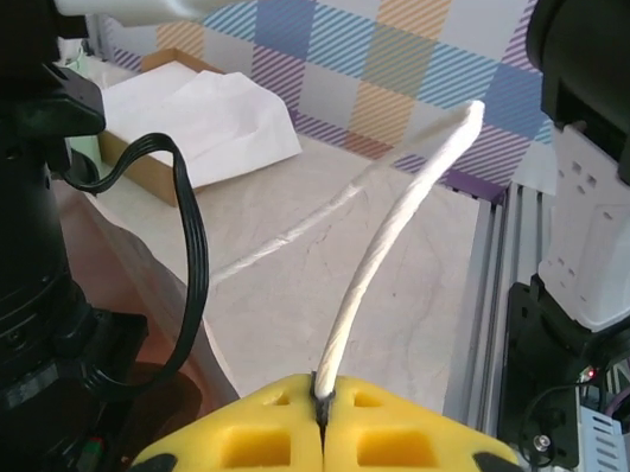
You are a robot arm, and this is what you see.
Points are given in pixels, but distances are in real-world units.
<question>From pixel column 272, row 240, how far is pixel column 609, row 362?</question>
<answer>13.5 inches</answer>
<question>Are the camera and pixel column 2, row 458 less than 2 inches apart? (Y/N)</question>
<answer>N</answer>
<question>What's the distance to pixel column 568, row 203 from the camera position?</question>
<answer>10.7 inches</answer>
<question>Where along the depth axis is pixel column 609, row 362, counting from the camera?</question>
<answer>14.6 inches</answer>
<question>Who is nearer to the camera, pixel column 12, row 459 or pixel column 420, row 51?</question>
<answer>Pixel column 12, row 459</answer>
<question>How far back from the lens is pixel column 272, row 240?</question>
<answer>20.9 inches</answer>
<question>Estimate the camera's range to pixel column 13, row 323.</question>
<answer>4.5 inches</answer>
